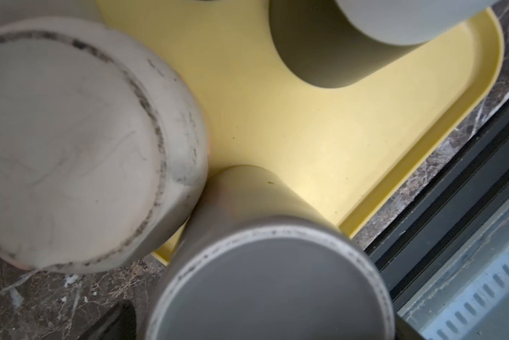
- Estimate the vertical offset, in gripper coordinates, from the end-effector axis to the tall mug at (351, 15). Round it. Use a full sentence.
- The up/down offset of the tall mug at (351, 15) from the tool axis, in the end effector's frame, is 4 inches up.
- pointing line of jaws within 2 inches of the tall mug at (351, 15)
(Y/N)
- N
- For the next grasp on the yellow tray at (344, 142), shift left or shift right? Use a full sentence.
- The yellow tray at (344, 142) lies to the gripper's right.
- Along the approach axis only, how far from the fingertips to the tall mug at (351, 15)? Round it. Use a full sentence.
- Measured along the approach axis, the fingertips are short of the tall mug at (351, 15) by 2 inches.
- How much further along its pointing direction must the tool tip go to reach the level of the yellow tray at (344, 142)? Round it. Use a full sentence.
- The approach-axis offset between the TCP and the yellow tray at (344, 142) is 4 inches.
